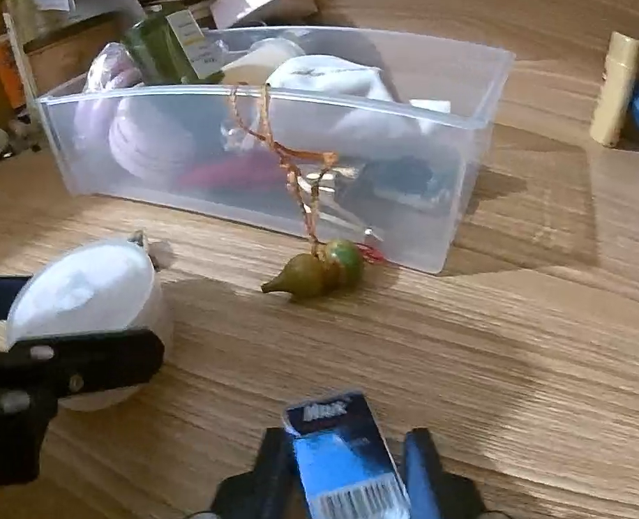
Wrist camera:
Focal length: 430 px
Operator: Camera distance of pixel (124, 241)? Round it.
Robot: Roughly 16 centimeters
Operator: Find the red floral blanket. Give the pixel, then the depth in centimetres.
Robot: I don't see any red floral blanket in this image.
Operator: Give the pixel coordinates of a small gourd charm.
Robot: (323, 274)
Operator: Is a small blue box visible?
Robot: Yes
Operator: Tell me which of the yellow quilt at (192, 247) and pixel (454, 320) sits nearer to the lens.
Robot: I don't see the yellow quilt anywhere in the frame.
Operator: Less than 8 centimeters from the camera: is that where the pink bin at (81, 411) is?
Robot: This photo doesn't show any pink bin.
